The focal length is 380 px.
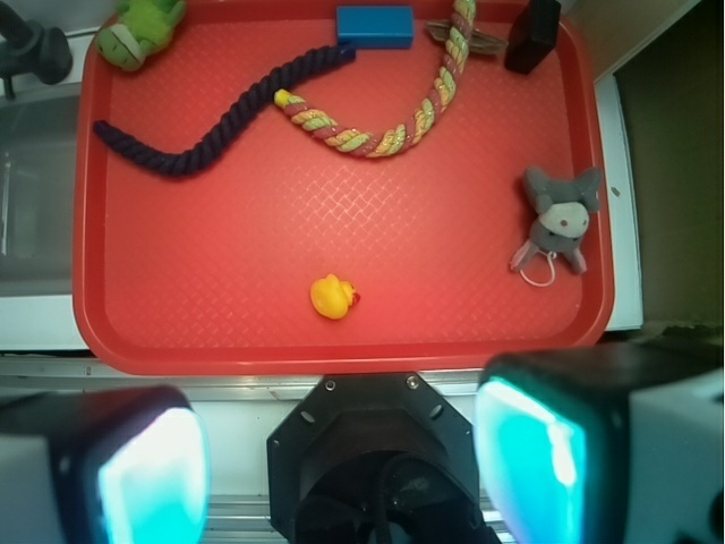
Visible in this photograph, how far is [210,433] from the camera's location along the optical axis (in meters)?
0.26

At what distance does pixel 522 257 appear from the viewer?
10.69 inches

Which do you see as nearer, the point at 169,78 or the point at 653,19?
the point at 653,19

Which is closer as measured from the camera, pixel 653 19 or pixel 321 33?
pixel 653 19

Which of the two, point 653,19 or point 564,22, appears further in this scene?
point 564,22

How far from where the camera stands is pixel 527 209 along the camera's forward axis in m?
0.28

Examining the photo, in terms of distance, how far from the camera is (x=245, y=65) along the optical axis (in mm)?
286

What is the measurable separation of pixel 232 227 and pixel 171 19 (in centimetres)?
16.6

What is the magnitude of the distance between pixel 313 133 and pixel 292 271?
0.10 metres

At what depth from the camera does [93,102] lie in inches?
10.60

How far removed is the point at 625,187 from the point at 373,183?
0.21m

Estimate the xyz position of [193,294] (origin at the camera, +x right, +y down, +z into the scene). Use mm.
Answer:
(-110, 12, 270)

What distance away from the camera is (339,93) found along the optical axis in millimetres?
284

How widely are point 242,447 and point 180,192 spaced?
0.630 ft

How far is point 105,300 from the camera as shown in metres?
0.27

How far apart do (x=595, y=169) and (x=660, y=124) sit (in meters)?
0.07

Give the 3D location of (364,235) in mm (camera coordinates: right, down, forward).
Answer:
(15, -31, 277)

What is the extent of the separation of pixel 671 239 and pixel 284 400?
0.31 meters

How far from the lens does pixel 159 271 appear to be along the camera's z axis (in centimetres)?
27.1

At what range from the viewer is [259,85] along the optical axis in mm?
271

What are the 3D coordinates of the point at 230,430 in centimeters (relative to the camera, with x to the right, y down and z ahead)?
(-8.1, 10.9, 26.4)
